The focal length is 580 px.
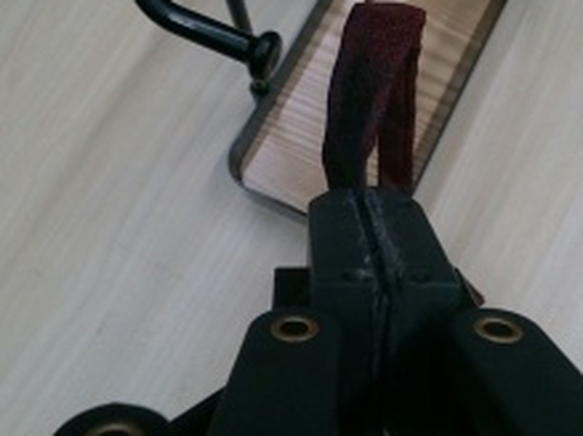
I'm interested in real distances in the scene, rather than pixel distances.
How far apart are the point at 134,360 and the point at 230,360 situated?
54 millimetres

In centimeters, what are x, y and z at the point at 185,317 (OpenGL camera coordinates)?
(-5.9, -5.5, -32.4)

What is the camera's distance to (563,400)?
0.200ft

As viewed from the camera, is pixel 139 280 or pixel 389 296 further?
pixel 139 280

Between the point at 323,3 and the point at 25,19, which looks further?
the point at 25,19

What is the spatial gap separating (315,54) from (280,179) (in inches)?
3.15

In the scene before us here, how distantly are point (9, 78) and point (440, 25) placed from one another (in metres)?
0.276

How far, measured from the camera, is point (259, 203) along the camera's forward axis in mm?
330

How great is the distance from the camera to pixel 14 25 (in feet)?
1.271

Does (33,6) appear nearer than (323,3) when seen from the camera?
No

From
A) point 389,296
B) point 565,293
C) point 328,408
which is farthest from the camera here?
point 565,293

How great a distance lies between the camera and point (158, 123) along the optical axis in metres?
0.356

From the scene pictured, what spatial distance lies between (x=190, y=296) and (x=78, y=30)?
0.195 metres

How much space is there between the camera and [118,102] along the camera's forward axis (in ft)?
1.192

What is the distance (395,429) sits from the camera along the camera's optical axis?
0.085 m

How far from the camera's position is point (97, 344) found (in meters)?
0.327

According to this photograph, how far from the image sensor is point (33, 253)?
0.345 meters

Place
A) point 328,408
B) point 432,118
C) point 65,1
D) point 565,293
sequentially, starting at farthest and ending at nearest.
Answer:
point 65,1
point 432,118
point 565,293
point 328,408

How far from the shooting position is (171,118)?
0.356m

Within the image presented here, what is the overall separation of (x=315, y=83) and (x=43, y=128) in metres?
0.173

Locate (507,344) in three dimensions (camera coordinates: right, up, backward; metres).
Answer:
(0.027, -0.016, -0.071)

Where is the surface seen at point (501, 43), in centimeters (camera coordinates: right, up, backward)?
(12.7, 10.6, -34.2)

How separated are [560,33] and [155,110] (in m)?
0.251
